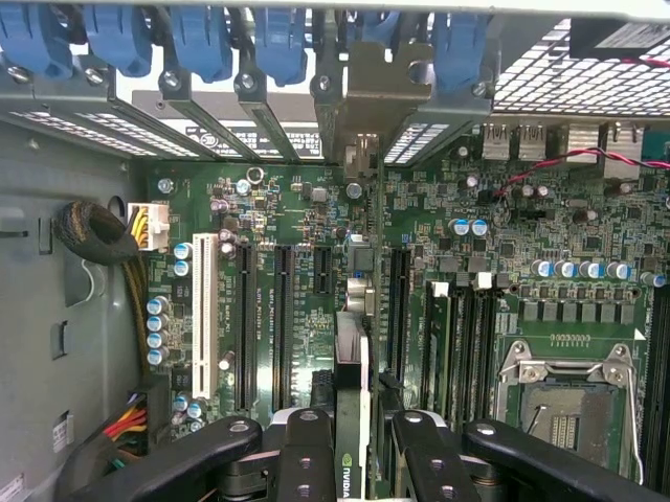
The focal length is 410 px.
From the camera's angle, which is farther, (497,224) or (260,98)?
(497,224)

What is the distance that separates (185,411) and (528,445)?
18.5cm

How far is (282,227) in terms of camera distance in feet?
0.724

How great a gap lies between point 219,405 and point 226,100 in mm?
170

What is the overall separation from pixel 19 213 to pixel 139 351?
0.108 m

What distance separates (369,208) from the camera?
0.219 meters

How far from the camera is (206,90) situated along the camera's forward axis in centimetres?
11.0

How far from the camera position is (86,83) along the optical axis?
0.109 m

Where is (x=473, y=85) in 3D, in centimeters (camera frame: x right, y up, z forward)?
(3.6, 4.5, 10.7)

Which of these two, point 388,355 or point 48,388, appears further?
point 388,355

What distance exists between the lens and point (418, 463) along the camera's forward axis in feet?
0.277

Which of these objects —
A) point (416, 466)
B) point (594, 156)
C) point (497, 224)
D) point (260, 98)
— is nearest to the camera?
point (416, 466)

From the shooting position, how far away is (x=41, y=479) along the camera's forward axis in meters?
0.157

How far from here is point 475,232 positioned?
0.216 meters

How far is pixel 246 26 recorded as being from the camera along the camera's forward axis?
101mm

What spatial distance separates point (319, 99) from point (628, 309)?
8.18 inches

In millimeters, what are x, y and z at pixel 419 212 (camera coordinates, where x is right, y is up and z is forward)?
(45, 23, 220)

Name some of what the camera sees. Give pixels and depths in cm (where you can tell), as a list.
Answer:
- processor socket [570,397]: 22.5 cm
- blue retaining clips [198,41]: 9.4 cm
- motherboard [263,198]: 22.0 cm
- gpu [353,362]
